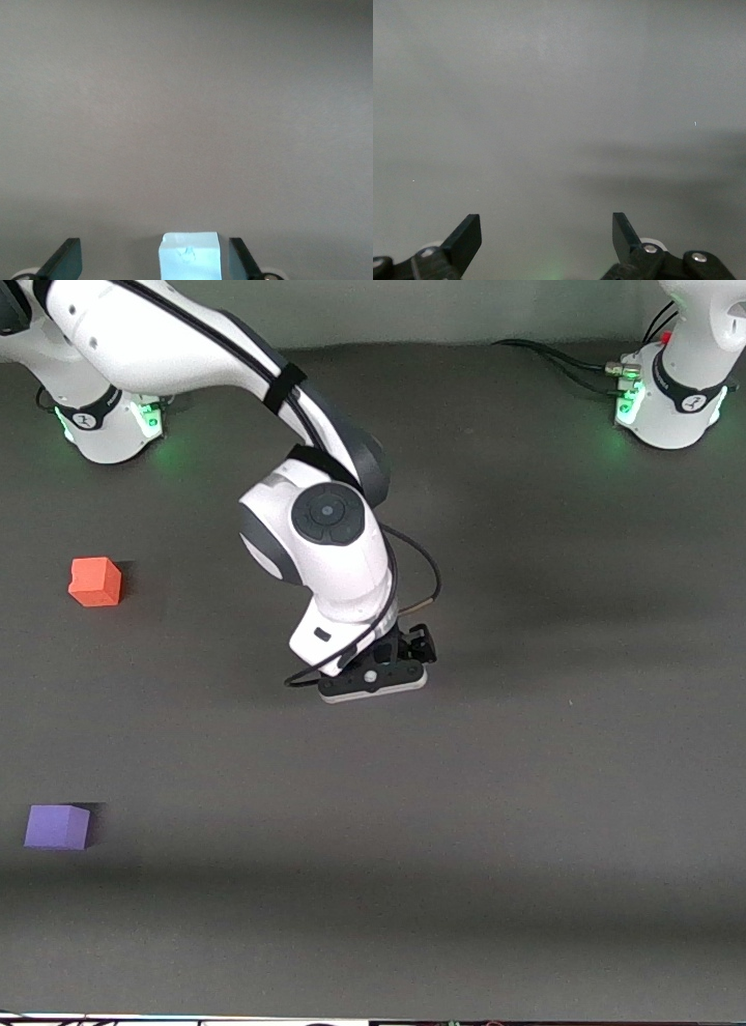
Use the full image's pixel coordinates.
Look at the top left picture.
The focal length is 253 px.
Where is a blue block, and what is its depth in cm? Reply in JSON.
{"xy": [191, 271], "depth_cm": 23.2}
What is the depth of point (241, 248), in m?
0.132
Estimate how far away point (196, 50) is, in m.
0.300
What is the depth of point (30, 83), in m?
0.319
